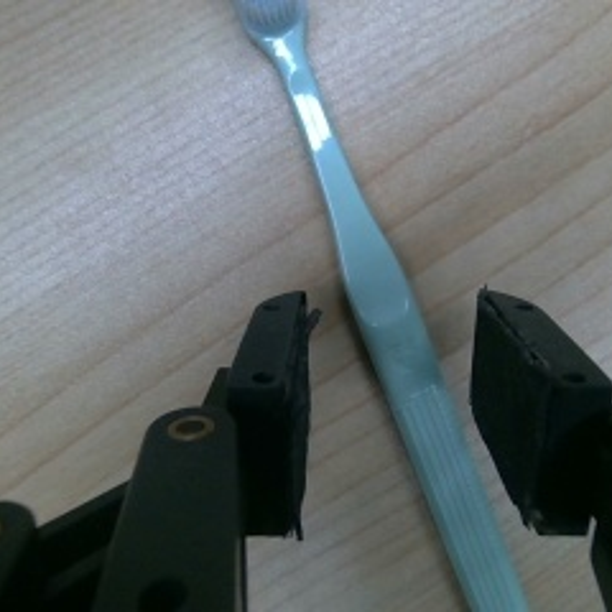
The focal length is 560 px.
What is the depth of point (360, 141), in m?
0.113
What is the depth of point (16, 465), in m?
0.121
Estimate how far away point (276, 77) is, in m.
0.110
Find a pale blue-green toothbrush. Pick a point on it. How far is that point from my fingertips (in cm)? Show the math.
Where the fingertips would meet: pixel (381, 343), depth ~ 11.4 cm
Pale blue-green toothbrush: pixel (355, 240), depth ~ 11.2 cm
Ahead = object depth - fingertip depth = 11.2 - 11.4 = -0.2 cm
Right of the fingertips ~ -0.5 cm
Down from the fingertips ~ -2.1 cm
Total distance = sqrt(ahead**2 + right**2 + down**2) = sqrt((-0.2)**2 + (-0.5)**2 + (-2.1)**2) = 2.2 cm
